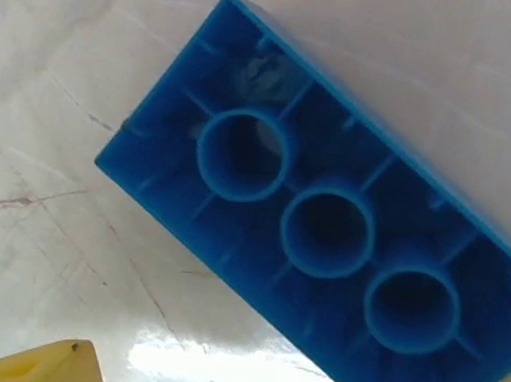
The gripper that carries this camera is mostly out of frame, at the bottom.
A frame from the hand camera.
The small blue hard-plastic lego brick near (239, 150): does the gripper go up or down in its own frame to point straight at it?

up

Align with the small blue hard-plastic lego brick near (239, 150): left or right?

left

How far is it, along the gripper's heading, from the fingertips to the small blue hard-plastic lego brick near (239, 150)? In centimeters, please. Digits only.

1.7

